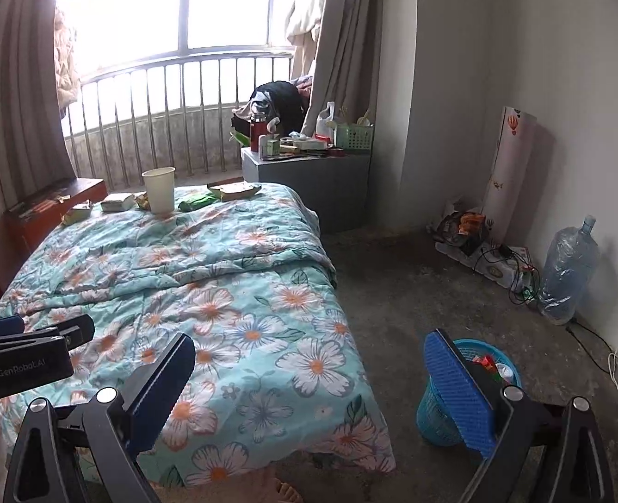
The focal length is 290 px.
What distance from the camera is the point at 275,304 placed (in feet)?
1.099

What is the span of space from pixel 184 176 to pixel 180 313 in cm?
227.9

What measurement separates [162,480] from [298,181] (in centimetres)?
118.8

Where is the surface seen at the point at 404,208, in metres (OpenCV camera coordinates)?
(0.506, -0.229, 1.435)

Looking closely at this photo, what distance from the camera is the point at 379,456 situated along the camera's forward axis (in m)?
0.233

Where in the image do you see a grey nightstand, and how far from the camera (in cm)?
(311, 178), 125.3 cm

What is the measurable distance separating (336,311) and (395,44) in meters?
1.367

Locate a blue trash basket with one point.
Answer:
(442, 414)

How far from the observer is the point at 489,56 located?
1096mm

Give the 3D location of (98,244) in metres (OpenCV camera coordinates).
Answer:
(-0.382, -0.015, 0.416)

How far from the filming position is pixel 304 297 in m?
0.354

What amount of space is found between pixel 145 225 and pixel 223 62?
2076 mm

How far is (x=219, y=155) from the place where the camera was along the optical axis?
231.6cm

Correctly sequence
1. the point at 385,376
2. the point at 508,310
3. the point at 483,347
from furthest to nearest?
the point at 508,310
the point at 385,376
the point at 483,347

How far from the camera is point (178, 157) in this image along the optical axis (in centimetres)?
217.5

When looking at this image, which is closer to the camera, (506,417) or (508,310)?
(506,417)

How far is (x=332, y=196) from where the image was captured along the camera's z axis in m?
1.354

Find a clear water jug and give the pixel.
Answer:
[567,270]

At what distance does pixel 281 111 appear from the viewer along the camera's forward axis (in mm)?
1512

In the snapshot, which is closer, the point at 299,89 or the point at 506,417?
the point at 506,417
